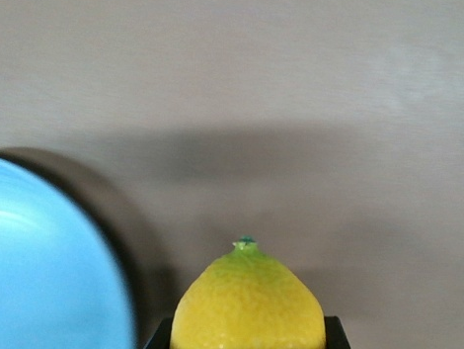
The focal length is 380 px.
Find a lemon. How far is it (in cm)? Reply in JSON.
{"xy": [247, 346], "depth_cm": 11.5}
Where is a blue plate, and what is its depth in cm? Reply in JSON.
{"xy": [47, 308], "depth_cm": 23.8}
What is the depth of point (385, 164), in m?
0.205
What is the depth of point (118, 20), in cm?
20.8
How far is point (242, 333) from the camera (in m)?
0.117
